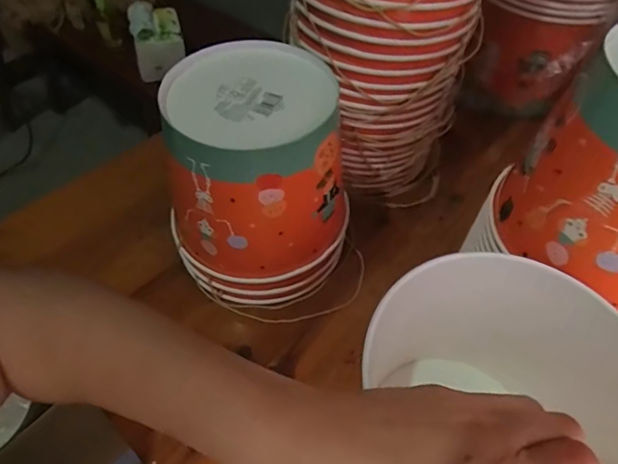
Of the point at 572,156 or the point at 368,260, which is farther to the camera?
the point at 368,260

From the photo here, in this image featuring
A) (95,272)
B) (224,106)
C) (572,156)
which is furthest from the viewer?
(95,272)

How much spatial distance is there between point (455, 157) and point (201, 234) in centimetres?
32.3

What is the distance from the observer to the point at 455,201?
512 millimetres

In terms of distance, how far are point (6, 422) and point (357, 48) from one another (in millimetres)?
604

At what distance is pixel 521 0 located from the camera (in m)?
0.49

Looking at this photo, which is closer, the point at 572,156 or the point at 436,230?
the point at 572,156

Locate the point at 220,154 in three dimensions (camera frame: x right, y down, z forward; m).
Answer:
(-0.058, -0.051, 0.305)

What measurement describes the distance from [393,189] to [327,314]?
164 millimetres

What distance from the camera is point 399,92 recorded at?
1.355ft

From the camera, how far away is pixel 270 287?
1.343ft

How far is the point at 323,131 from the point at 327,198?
0.207 feet

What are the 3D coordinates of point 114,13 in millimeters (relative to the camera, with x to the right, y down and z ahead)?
(-452, -508, 1082)

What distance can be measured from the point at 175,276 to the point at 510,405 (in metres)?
0.31

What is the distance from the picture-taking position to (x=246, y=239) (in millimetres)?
361

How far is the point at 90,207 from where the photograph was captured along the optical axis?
48.2cm

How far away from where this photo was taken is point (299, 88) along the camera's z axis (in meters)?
0.35

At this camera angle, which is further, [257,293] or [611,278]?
[257,293]

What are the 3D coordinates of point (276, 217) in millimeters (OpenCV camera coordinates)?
(-24, -11, 348)

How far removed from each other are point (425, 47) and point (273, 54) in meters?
0.13

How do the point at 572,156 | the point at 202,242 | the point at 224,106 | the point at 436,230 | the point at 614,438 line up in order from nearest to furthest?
the point at 614,438 < the point at 572,156 < the point at 224,106 < the point at 202,242 < the point at 436,230

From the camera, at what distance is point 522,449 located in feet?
0.61

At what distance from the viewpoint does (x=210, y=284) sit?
0.41 meters
